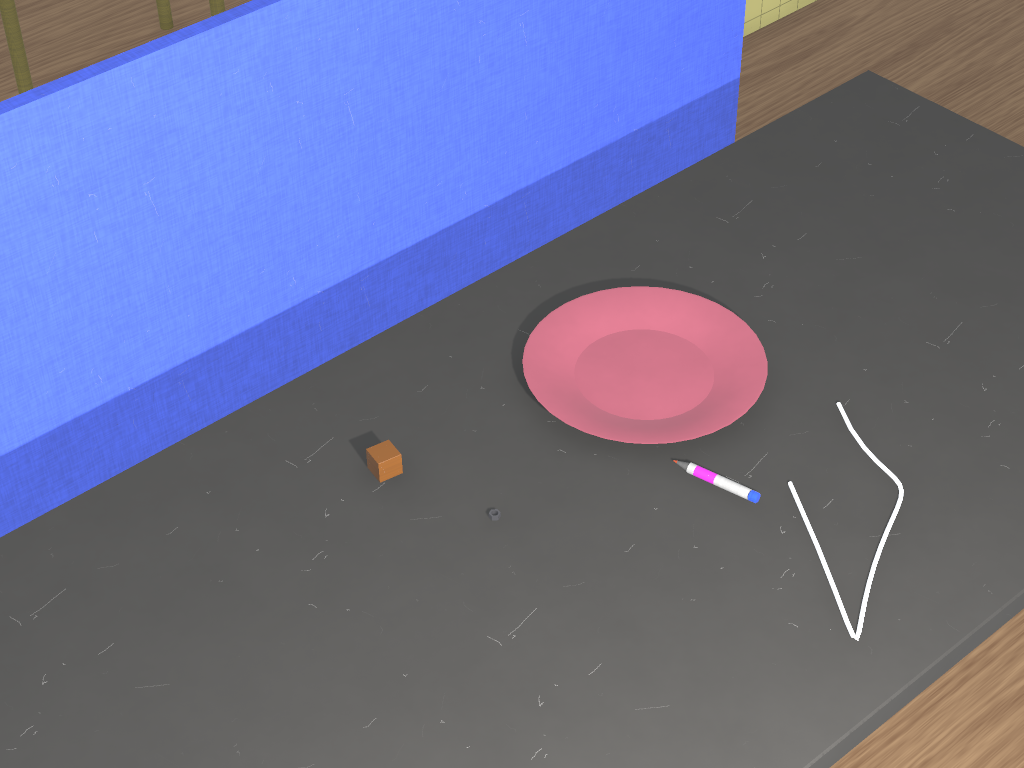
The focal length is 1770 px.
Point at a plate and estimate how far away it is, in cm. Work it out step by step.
Pixel: (645, 365)
Edges: (523, 365), (766, 365)
Size in pixels = 766 - 523 = 243 px
True size ≈ 24.0 cm
Distance = focal length × true size / size in pixels = 1770 × 24.0 / 243 = 174.8 cm
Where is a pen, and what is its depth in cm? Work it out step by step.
Pixel: (720, 481)
Edges: (673, 460), (759, 498)
Size in pixels = √((759 - 673)² + (498 - 460)²) = 94 px
True size ≈ 9.1 cm
Distance = focal length × true size / size in pixels = 1770 × 9.1 / 94 = 171.4 cm
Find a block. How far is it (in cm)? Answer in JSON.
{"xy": [384, 461], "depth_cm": 164.7}
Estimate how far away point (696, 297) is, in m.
1.83
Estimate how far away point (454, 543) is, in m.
1.60
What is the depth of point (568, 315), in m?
1.82
